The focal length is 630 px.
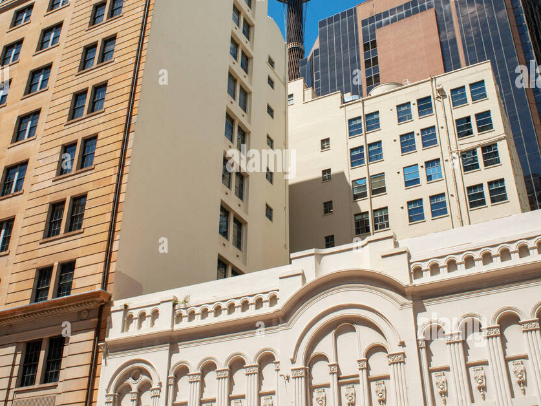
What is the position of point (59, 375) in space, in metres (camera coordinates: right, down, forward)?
(-8.84, 7.23, 26.43)

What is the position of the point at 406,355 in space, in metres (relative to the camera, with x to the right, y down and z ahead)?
(4.40, 4.95, 20.55)

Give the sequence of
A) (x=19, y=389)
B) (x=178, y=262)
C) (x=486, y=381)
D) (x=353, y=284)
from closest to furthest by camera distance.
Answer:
1. (x=486, y=381)
2. (x=353, y=284)
3. (x=19, y=389)
4. (x=178, y=262)

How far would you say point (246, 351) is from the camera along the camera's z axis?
23.5m

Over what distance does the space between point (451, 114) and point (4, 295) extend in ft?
133

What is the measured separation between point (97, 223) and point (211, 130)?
11893 mm

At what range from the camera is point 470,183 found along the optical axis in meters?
52.3

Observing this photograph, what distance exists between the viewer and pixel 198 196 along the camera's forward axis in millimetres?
35537

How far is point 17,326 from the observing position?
28547 millimetres

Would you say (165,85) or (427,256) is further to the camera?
(165,85)

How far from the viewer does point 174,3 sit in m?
38.7

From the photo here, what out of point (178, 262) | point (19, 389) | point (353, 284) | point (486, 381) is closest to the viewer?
point (486, 381)

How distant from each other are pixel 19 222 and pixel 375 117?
37.2 metres

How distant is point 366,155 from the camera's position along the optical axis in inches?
2305

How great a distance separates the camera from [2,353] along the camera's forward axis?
92.6 ft

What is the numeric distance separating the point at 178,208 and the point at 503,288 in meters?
18.2

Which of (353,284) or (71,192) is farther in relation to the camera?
(71,192)

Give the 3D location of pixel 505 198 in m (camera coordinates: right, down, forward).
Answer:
(18.66, -0.34, 50.22)

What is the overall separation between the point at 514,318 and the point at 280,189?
29077 mm

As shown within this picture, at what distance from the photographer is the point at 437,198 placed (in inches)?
2079

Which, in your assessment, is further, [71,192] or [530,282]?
[71,192]

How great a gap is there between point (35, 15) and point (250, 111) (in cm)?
1604

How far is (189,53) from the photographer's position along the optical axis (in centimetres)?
3880
